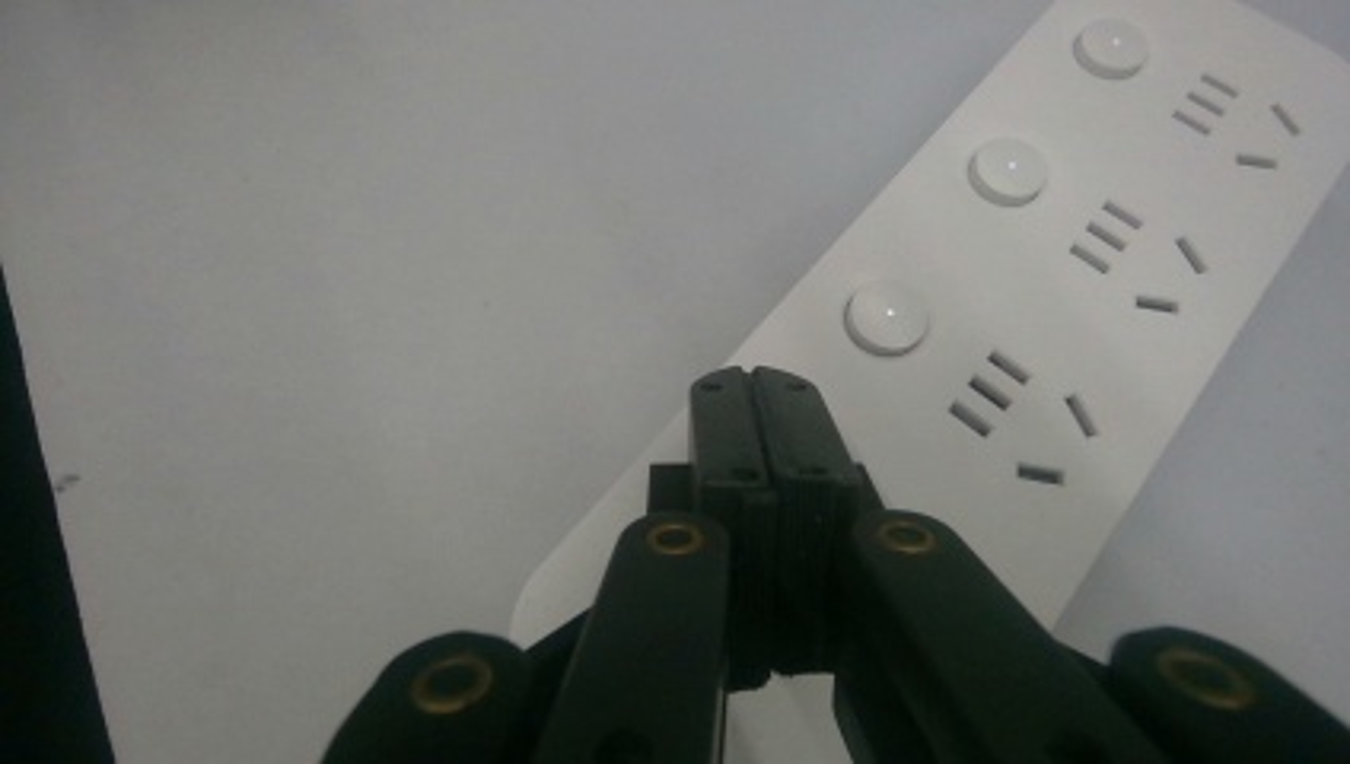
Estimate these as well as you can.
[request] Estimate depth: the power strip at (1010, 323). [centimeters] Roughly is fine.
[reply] 13 centimeters
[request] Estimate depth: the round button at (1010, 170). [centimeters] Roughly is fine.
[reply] 13 centimeters
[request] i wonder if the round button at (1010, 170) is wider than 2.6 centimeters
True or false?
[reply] False
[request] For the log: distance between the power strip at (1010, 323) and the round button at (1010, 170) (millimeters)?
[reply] 33 millimeters
